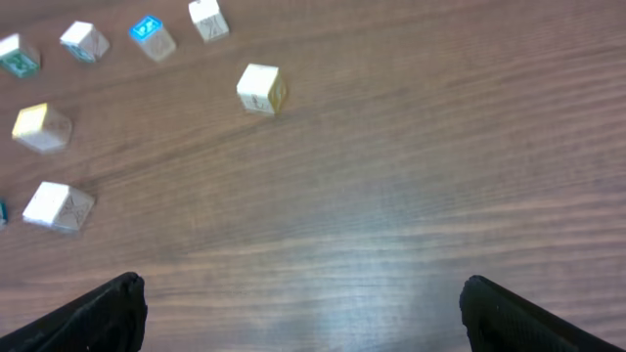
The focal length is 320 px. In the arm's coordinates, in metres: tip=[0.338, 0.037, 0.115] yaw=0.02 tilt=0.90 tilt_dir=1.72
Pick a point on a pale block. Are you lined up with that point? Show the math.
Pale block: pixel (42, 128)
Going straight down, the gripper lands at: (341, 313)
Error right in the image ≈ -0.276 m
Error up in the image ≈ 0.160 m
Image right, in the arm's axes = (cos(yaw), sin(yaw)) = (cos(0.02), sin(0.02)) = (1.000, 0.020)
Image up, in the arm's axes = (-sin(yaw), cos(yaw)) = (-0.020, 1.000)
Move = error right * image right + error up * image up = -0.276 * (1.000, 0.020) + 0.160 * (-0.020, 1.000) = (-0.279, 0.154) m
New position = tip + move = (0.338, 0.037) + (-0.279, 0.154) = (0.059, 0.191) m
Length of the move = sqrt((-0.279)^2 + 0.154^2) = 0.319 m
Lined up (within 0.02 m)? 0.319 >= 0.02, so no
